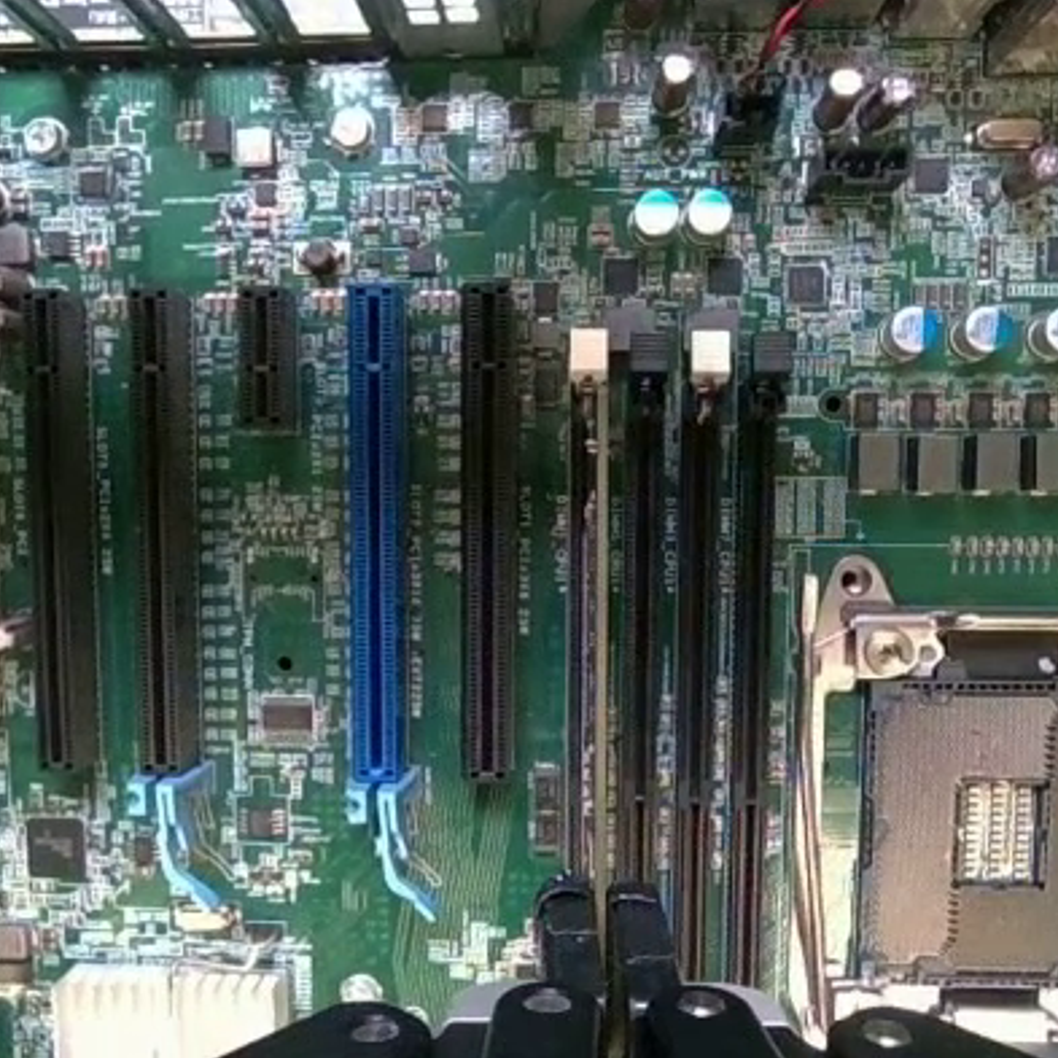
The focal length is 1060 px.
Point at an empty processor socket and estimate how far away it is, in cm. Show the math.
Position in the image: (1005, 819)
Endpoints: (996, 981), (1006, 682)
Size in the image = sqrt((1006 - 996)^2 + (981 - 682)^2) = 299 px
True size: about 5.7 cm
Distance = focal length * true size / size in the image = 1060 * 5.7 / 299 = 20.2 cm
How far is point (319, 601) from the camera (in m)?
0.20
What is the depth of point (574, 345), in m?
0.18
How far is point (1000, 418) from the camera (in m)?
0.19
